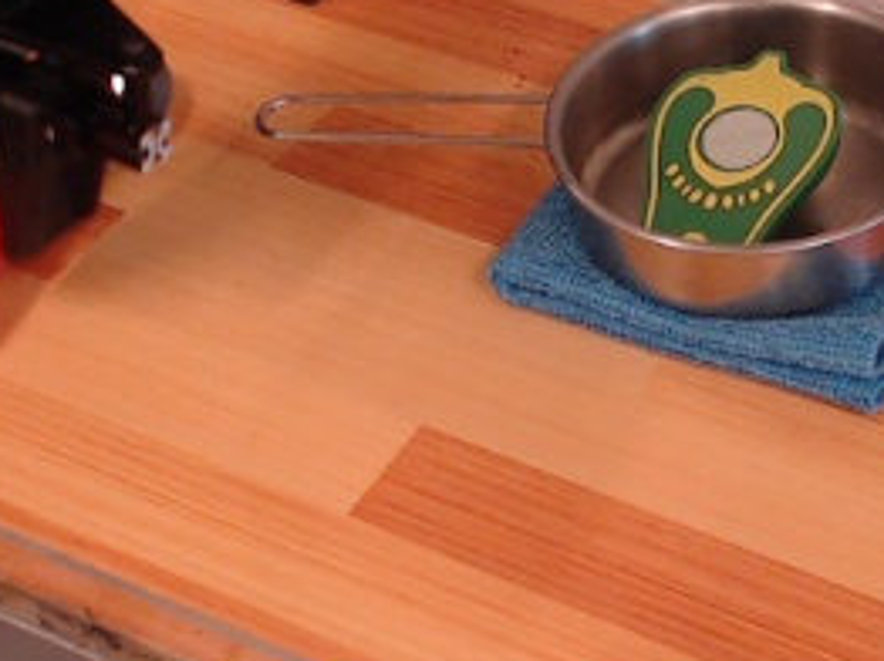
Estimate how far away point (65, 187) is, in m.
0.494
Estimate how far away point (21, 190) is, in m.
0.475
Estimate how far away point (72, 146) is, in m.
0.474
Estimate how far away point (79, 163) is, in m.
0.495
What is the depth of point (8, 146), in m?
0.468
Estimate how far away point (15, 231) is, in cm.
48.5
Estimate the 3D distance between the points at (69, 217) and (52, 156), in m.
0.034
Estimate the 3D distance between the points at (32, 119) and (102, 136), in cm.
1.6
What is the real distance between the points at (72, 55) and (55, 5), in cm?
1.9
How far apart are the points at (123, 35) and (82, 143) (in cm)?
2.9
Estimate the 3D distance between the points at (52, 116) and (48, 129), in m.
0.003
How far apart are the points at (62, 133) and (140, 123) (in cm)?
2.0
